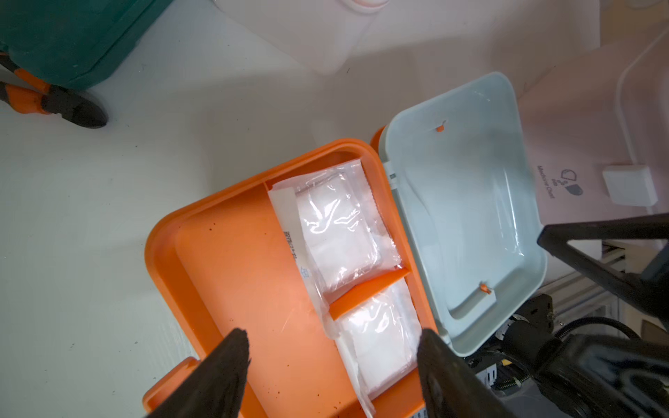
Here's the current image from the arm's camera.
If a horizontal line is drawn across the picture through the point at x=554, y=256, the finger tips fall below it.
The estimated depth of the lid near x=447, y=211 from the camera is 226 millimetres.
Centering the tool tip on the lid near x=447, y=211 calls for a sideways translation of 110 millimetres to the right.
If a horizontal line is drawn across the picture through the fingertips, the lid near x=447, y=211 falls above it.
